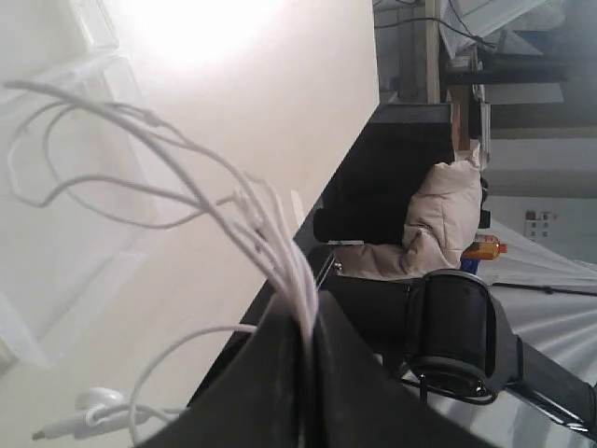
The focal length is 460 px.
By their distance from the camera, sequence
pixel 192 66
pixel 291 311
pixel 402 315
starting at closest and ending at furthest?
pixel 291 311
pixel 192 66
pixel 402 315

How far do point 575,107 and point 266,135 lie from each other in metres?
3.37

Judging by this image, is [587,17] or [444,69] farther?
[587,17]

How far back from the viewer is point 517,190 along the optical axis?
15.756 ft

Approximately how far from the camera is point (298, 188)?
1.522ft

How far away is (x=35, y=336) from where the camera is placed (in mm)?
198

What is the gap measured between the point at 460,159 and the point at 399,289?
949 mm

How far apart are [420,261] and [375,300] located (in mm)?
865

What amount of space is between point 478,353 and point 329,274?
0.15m

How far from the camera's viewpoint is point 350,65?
612mm

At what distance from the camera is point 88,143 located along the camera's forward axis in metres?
0.22

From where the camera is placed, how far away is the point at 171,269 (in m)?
0.28

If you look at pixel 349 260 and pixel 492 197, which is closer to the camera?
pixel 349 260

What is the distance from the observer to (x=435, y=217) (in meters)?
1.24

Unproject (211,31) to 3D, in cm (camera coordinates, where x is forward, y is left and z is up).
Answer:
(31.2, 5.8, 11.6)

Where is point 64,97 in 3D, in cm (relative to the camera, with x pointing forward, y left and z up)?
(20.6, 10.3, 4.7)

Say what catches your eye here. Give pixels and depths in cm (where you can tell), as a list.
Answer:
- strands (187, 162)
- clear case (94, 38)
- earbud (89, 403): 22.7 cm

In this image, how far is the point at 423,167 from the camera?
129.2 cm
